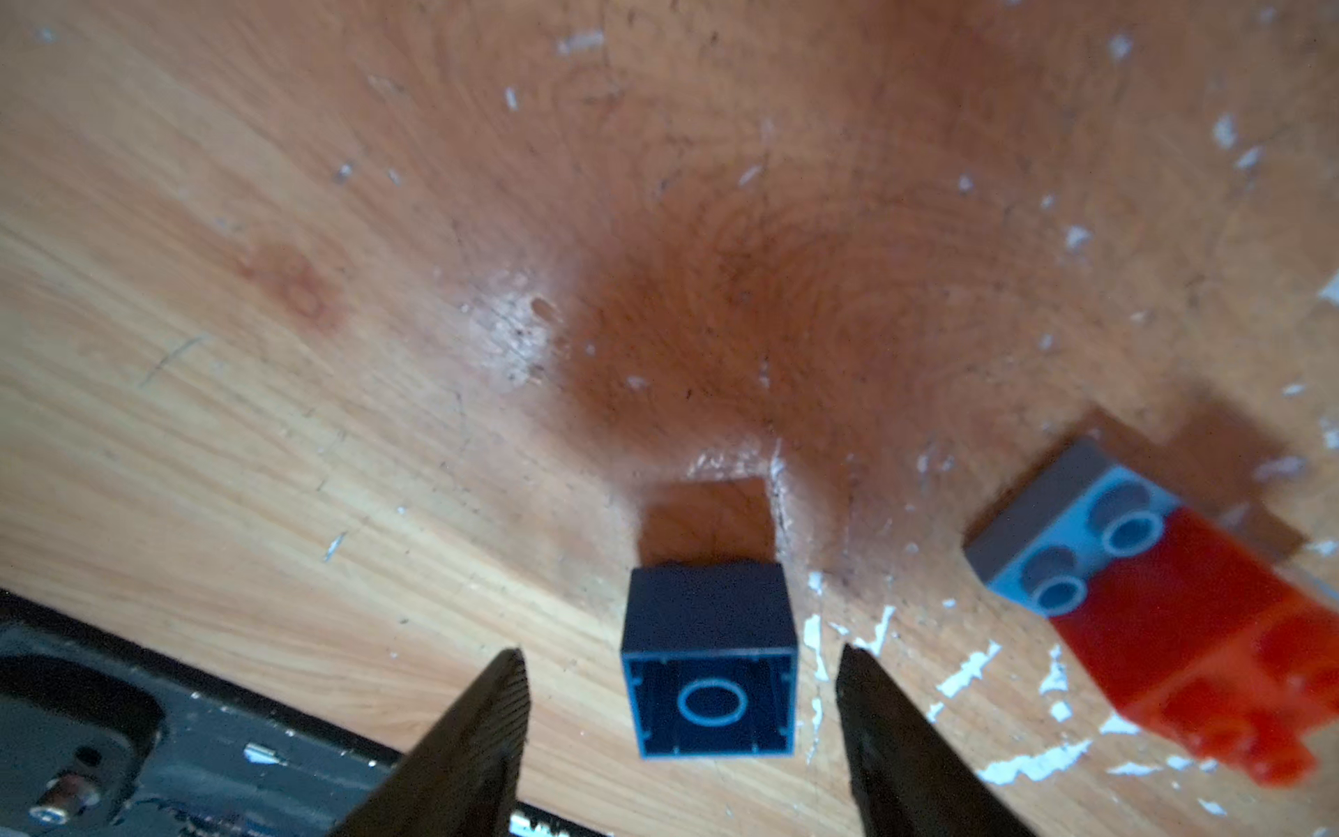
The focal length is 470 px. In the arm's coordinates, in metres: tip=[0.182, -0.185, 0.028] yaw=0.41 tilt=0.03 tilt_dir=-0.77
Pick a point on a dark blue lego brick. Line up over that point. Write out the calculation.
Dark blue lego brick: pixel (707, 630)
Going straight down, the gripper lands at: (676, 670)
Error right in the picture ≈ 0.006 m
Error up in the picture ≈ 0.015 m
Picture right, in the arm's axes = (cos(yaw), sin(yaw)) = (cos(0.41), sin(0.41)) = (0.917, 0.399)
Picture up, in the arm's axes = (-sin(yaw), cos(yaw)) = (-0.399, 0.917)
Move = error right × picture right + error up × picture up = 0.006 × (0.917, 0.399) + 0.015 × (-0.399, 0.917) = (0.000, 0.016) m
Target = tip + move = (0.182, -0.185) + (0.000, 0.016) = (0.182, -0.169) m
Length of the move = √(0.000² + 0.016²) = 0.016 m
Already lined up (within 0.02 m)? 0.016 < 0.02, so yes
